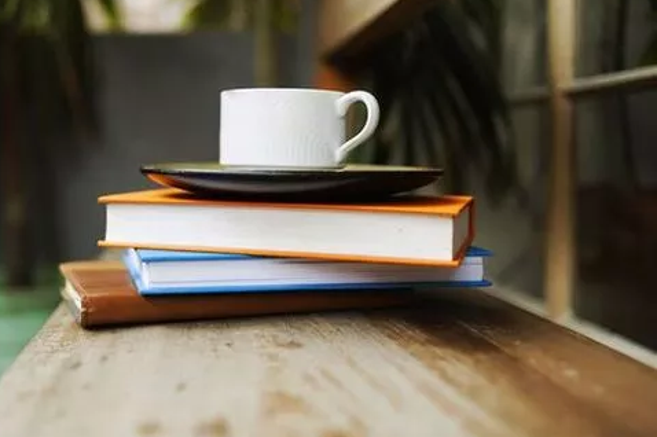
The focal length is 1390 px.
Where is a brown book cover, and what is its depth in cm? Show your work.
Position in the image: (132, 308)
Edge pixels: (63, 294), (404, 303)
Apparent size = √((404 − 63)² + (303 − 294)²) = 341 px
Actual size ≈ 19.1 cm
Depth = focal length × actual size / apparent size = 1390 × 19.1 / 341 = 77.9 cm
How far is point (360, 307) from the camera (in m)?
0.805
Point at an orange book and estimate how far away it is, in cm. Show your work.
Position in the image: (294, 227)
Edge pixels: (107, 221), (473, 232)
Apparent size = √((473 − 107)² + (232 − 221)²) = 366 px
Actual size ≈ 19.9 cm
Depth = focal length × actual size / apparent size = 1390 × 19.9 / 366 = 75.6 cm
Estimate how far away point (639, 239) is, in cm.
98.9
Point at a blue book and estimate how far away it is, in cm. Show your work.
Position in the image: (286, 274)
Edge pixels: (129, 271), (481, 274)
Apparent size = √((481 − 129)² + (274 − 271)²) = 352 px
Actual size ≈ 19.7 cm
Depth = focal length × actual size / apparent size = 1390 × 19.7 / 352 = 77.8 cm
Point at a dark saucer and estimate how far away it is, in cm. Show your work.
Position in the image: (294, 182)
Edge pixels: (140, 171), (432, 182)
Apparent size = √((432 − 140)² + (182 − 171)²) = 292 px
Actual size ≈ 16.1 cm
Depth = focal length × actual size / apparent size = 1390 × 16.1 / 292 = 76.6 cm
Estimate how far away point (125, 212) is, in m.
0.791
